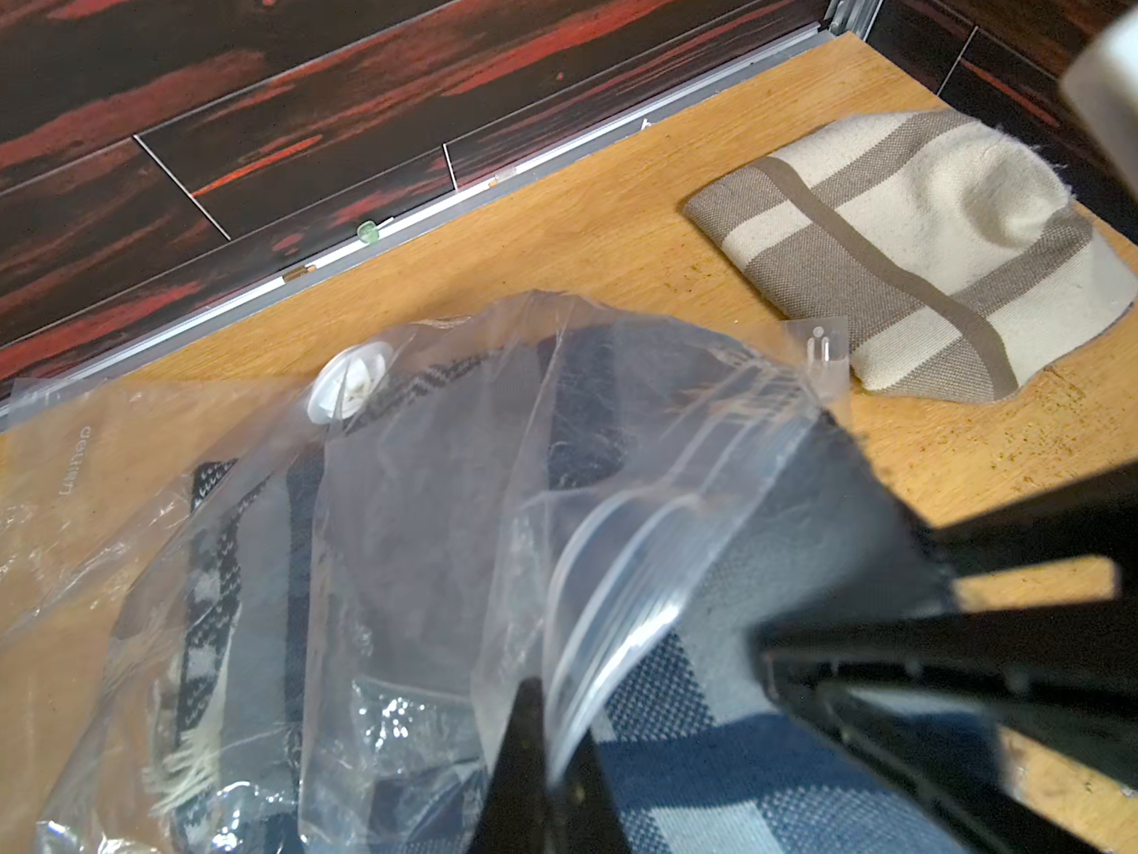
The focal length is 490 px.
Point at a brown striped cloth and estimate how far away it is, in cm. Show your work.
Position in the image: (906, 221)
Edges: (813, 133), (1039, 370)
Apparent size = √((1039 − 813)² + (370 − 133)²) = 327 px
True size ≈ 26.0 cm
Depth = focal length × true size ÷ apparent size = 490 × 26.0 ÷ 327 = 39.0 cm
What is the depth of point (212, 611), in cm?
23.1
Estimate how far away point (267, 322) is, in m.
0.474
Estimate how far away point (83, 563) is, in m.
0.395
